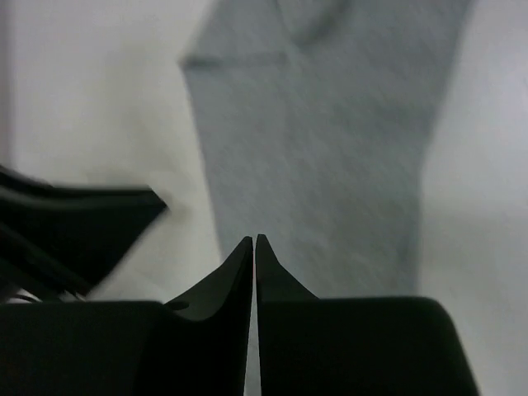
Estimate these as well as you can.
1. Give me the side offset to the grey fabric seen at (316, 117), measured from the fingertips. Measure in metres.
Just about 0.040 metres to the right.
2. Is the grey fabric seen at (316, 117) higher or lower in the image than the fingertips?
The grey fabric seen at (316, 117) is higher in the image.
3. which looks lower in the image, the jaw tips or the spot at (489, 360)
In the image, the spot at (489, 360) appears lower than the jaw tips.
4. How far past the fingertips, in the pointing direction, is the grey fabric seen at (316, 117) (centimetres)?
The grey fabric seen at (316, 117) is 10.3 centimetres ahead.
